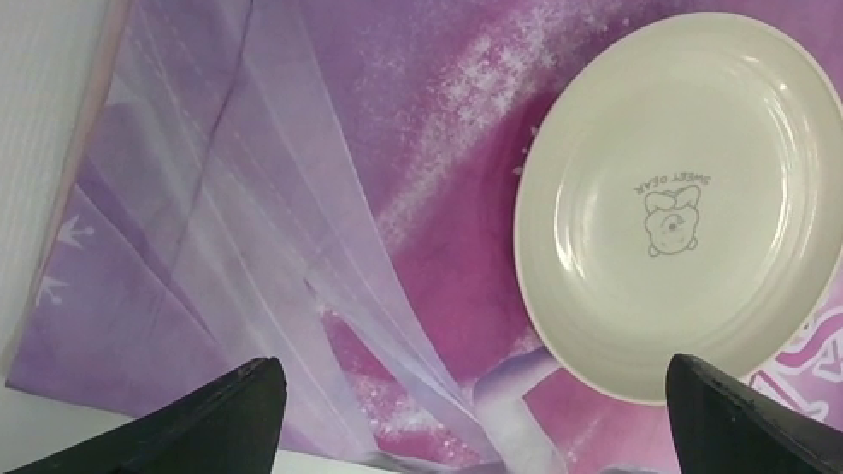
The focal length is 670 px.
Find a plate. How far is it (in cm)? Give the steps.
Location: (683, 221)
Opposite edges: (594, 387), (773, 27)
Size in the image = √((773 - 594)² + (387 - 27)²) = 402 px
Physical size ≈ 19.7 cm
Distance from the camera = focal length · physical size / size in the image = 670 · 19.7 / 402 = 32.8 cm
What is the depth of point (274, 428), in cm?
14.3
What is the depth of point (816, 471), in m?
0.083
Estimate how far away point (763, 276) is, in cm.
38.1
